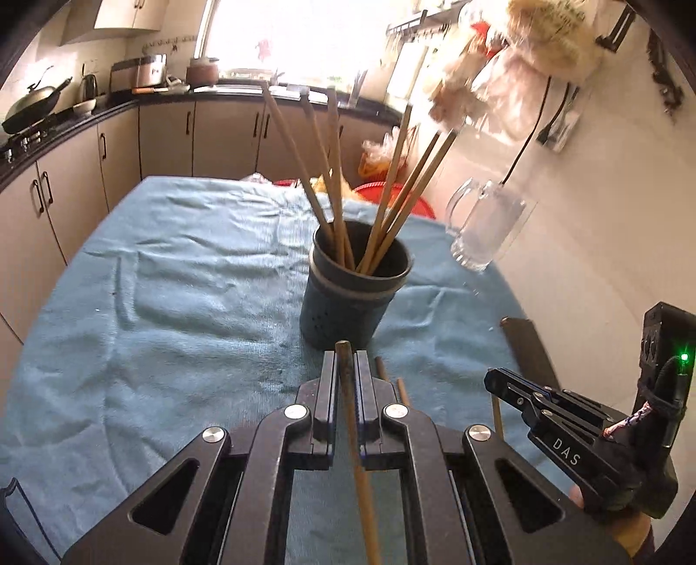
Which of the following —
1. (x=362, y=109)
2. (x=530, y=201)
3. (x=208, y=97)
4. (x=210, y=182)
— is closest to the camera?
(x=210, y=182)

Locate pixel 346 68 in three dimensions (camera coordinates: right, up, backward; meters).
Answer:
(0.001, 1.481, -1.333)

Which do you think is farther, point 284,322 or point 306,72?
point 306,72

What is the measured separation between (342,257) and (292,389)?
12.0 cm

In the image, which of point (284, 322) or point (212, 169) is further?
point (212, 169)

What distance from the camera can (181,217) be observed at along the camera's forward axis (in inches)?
12.71

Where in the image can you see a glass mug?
(483, 234)

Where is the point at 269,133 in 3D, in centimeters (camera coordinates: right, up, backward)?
(-38.1, 77.7, -112.7)

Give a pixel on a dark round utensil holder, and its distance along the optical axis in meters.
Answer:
(348, 304), 0.200 meters

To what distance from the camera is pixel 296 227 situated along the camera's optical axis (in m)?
0.377

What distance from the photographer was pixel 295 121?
110.2 cm

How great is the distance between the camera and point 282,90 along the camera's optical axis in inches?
45.17

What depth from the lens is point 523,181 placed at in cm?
51.7

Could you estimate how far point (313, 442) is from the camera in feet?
0.229

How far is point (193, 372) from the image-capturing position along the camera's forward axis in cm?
19.3

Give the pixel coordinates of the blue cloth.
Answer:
[152,304]

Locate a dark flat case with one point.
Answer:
(524, 343)

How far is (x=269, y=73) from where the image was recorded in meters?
1.283

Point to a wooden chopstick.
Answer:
(355, 434)

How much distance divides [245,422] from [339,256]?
155 millimetres

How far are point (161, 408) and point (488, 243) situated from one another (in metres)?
0.505

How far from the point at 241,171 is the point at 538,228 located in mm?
1357
